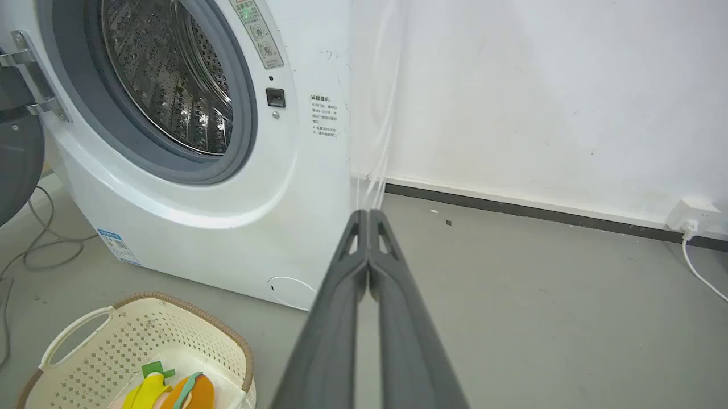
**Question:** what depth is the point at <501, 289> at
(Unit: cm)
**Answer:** approximately 70.4 centimetres

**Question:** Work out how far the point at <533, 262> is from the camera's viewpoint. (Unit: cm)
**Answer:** approximately 77.2 centimetres

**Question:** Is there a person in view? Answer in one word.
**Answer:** No

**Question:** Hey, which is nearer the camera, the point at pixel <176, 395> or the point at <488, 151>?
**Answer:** the point at pixel <176, 395>

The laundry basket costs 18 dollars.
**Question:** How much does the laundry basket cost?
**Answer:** The laundry basket costs 18 dollars.

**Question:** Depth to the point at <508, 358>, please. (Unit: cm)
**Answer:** approximately 57.3 centimetres

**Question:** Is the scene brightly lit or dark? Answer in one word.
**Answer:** Bright

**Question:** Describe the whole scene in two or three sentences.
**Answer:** A white front-loading washing machine with its door open stands on a grey floor beside a white wall. A cream basket with a few brightly coloured items in it sits in front of the machine. Dark gripper jaws reach into the middle of the view from the bottom edge.

